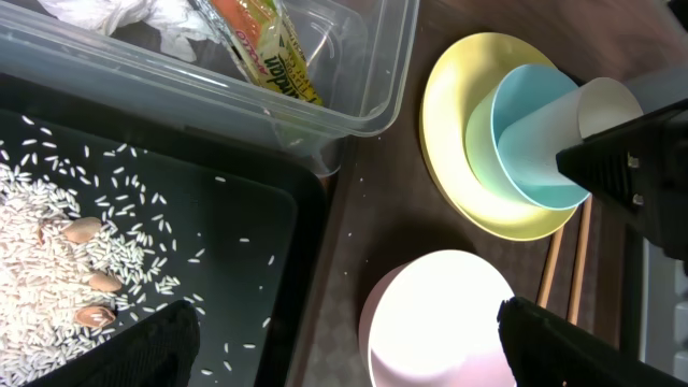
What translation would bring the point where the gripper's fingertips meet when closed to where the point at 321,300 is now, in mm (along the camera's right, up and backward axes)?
(-16, -41, -148)

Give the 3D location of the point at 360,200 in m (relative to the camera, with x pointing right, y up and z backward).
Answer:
(0.011, -0.005, -0.264)

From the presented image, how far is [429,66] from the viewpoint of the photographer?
30.5 centimetres

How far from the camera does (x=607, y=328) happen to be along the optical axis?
1.068ft

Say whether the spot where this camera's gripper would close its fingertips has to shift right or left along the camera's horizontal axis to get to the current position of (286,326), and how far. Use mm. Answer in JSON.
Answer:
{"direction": "left", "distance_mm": 38}

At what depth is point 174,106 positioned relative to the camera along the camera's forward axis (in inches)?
7.40

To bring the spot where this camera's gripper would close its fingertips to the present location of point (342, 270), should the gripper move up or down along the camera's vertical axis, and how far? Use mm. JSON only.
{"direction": "down", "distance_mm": 21}

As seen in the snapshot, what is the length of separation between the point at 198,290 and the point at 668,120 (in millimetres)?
262

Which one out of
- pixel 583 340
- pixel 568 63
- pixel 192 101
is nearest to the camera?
pixel 583 340

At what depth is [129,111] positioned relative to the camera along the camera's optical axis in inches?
7.97

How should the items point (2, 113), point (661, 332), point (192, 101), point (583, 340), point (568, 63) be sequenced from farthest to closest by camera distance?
point (568, 63)
point (661, 332)
point (2, 113)
point (192, 101)
point (583, 340)

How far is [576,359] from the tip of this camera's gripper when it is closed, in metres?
0.054

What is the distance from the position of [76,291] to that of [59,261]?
0.019m

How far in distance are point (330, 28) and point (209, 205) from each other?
0.536ft

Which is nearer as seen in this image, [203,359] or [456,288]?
[203,359]

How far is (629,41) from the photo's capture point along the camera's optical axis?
1.371ft

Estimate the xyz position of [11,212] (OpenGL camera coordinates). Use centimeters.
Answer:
(-18.3, -1.0, -18.9)

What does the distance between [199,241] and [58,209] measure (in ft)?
0.255

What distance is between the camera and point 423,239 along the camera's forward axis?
279 millimetres

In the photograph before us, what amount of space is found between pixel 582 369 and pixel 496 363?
8.54 inches

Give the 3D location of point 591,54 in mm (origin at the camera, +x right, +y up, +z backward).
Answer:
(276, 158, -389)

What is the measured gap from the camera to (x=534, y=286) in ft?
1.021

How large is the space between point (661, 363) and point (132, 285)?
1.350ft

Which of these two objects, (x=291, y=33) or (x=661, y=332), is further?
(x=661, y=332)

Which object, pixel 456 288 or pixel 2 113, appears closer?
pixel 2 113

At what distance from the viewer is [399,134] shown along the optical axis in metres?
0.284

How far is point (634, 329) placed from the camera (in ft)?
1.032
